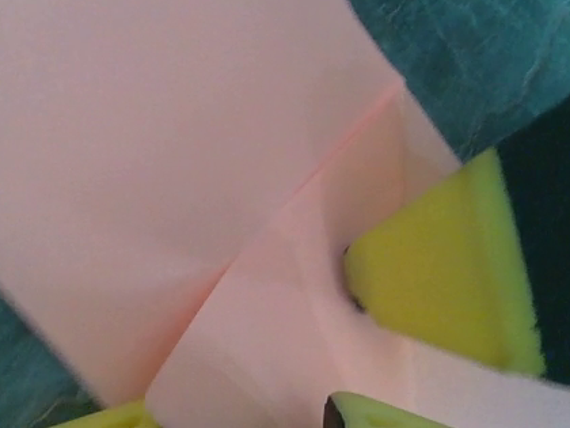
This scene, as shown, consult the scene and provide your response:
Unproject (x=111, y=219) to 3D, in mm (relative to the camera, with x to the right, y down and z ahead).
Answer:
(-31, 1, 95)

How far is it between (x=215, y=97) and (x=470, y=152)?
66 millimetres

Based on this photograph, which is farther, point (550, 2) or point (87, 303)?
point (550, 2)

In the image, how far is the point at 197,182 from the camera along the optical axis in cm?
10.3

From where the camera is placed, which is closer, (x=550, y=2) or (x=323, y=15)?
(x=323, y=15)

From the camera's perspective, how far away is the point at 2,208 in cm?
8.7

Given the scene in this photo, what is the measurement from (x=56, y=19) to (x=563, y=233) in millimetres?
91

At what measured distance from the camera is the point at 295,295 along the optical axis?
107 millimetres

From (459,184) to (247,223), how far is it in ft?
0.134

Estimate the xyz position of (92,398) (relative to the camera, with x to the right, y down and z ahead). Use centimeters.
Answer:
(-3.3, 3.2, 8.9)

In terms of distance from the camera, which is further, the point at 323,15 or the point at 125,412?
the point at 323,15

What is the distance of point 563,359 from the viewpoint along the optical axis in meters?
0.079

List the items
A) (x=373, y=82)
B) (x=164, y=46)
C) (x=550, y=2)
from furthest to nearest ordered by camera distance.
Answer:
(x=550, y=2) > (x=373, y=82) > (x=164, y=46)

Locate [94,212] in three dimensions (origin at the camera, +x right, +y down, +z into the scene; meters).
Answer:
(-0.034, 0.000, 0.093)

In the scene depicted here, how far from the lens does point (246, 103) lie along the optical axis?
110 mm

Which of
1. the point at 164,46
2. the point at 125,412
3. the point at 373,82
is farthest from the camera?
the point at 373,82

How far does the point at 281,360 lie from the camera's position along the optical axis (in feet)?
0.331

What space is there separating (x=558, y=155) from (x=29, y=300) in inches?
3.36

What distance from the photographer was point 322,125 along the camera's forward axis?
0.117 m

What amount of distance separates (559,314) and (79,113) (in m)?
0.085

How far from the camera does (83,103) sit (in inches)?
3.75

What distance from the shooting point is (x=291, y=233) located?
11.0 cm

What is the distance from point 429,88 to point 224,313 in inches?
2.94
